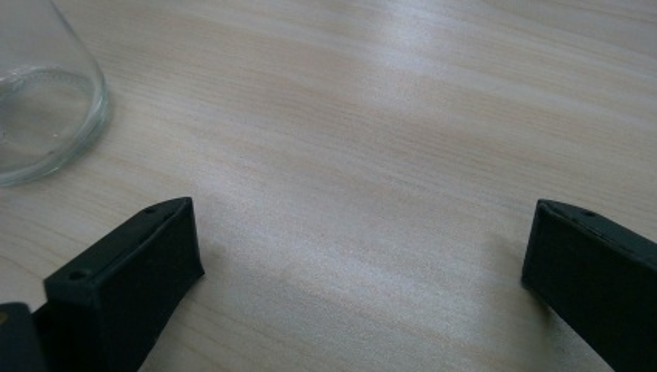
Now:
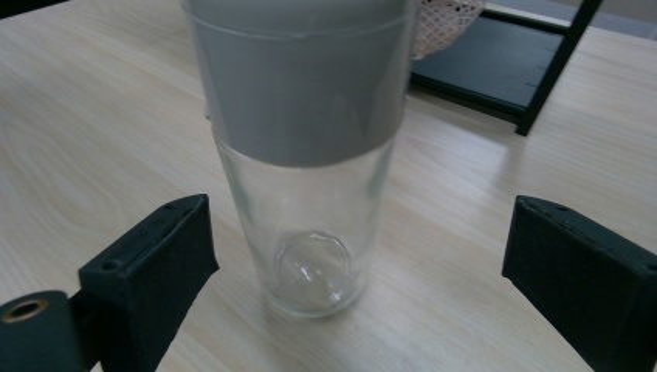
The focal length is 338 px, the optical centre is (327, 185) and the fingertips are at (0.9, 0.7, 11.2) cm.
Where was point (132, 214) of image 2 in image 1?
out of view
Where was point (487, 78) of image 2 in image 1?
out of view
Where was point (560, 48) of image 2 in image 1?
out of view
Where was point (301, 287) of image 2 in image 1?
[4, 151]
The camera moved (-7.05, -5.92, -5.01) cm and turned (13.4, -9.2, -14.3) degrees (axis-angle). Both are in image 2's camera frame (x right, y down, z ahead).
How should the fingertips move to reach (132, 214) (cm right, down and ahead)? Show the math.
Same point in image 1: out of view, so can't triangulate
Depth ≈ 22.5 cm
Right of the camera = (x − centre x) × depth ÷ focal length = (132 − 327) × 22.5 ÷ 338 = -13.0 cm
Down from the camera = (y − centre y) × depth ÷ focal length = (214 − 185) × 22.5 ÷ 338 = 1.9 cm
Offset = (right, down, depth) − fingertips = (-13.0, 1.9, 22.5) − (0.9, 0.7, 11.2) = (-13.9, 1.2, 11.3) cm
Between the fingers? no
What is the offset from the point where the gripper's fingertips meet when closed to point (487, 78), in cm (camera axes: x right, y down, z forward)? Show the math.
Same point in image 1: out of view, so can't triangulate
Depth ≈ 31.5 cm
Right of the camera ≈ 15.0 cm
Down from the camera ≈ -10.1 cm
Offset = (right, down, depth) − fingertips = (15.0, -10.1, 31.5) − (0.9, 0.7, 11.2) = (14.1, -10.8, 20.3) cm
Between the fingers? no
